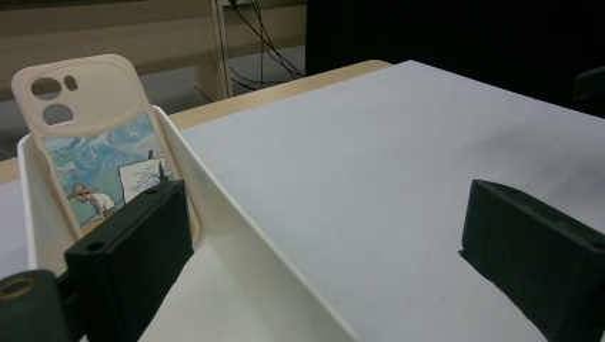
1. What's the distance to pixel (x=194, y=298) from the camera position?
22.7 cm
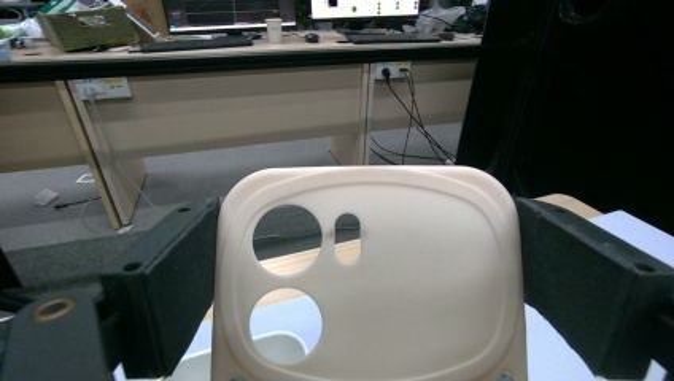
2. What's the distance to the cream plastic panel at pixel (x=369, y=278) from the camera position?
9.2 cm
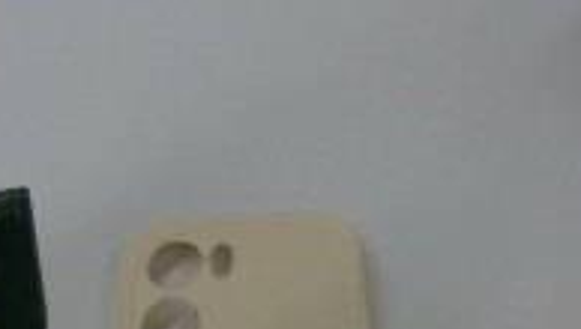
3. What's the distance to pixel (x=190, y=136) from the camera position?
26.5 cm
